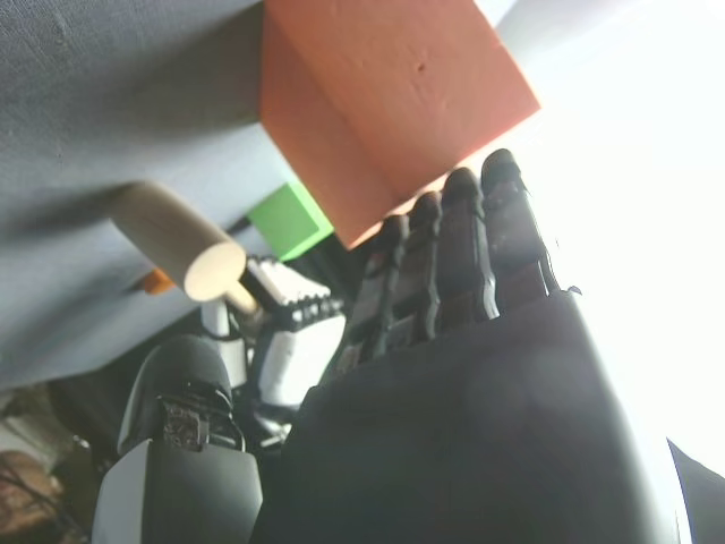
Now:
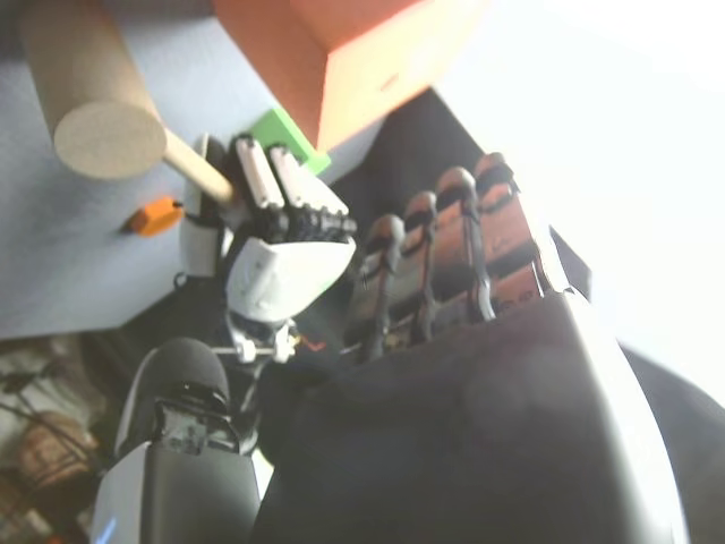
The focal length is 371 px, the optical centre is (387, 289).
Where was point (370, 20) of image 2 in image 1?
[423, 184]
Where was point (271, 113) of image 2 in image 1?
[285, 186]
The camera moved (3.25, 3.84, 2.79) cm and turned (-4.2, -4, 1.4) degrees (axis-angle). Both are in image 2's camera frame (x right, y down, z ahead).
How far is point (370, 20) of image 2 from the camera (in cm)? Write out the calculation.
Same point in image 1: (423, 184)
Lens distortion: small
Corrected for the turn = (423, 184) rotated by (4.2, 4, -1.4) degrees = (448, 152)
Disparity in y = 152 − 20 = 132 px
Pixels from centre = 152 − 289 = -137 px
Depth = (focal length × move down − pixels from centre × move ahead) / disparity = (371 × 3.84 − (-137) × 2.79) / 132 = (1424.64 − (-382.23)) / 132 = 1806.87 / 132 = 13.7 cm
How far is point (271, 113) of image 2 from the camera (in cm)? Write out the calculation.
Same point in image 1: (285, 186)
Lens distortion: small
Corrected for the turn = (285, 186) rotated by (4.2, 4, -1.4) degrees = (308, 160)
Disparity in y = 160 − 113 = 47 px
Pixels from centre = 160 − 289 = -129 px
Depth = (focal length × move down − pixels from centre × move ahead) / disparity = (371 × 3.84 − (-129) × 2.79) / 47 = (1424.64 − (-359.91)) / 47 = 1784.55 / 47 = 38.0 cm
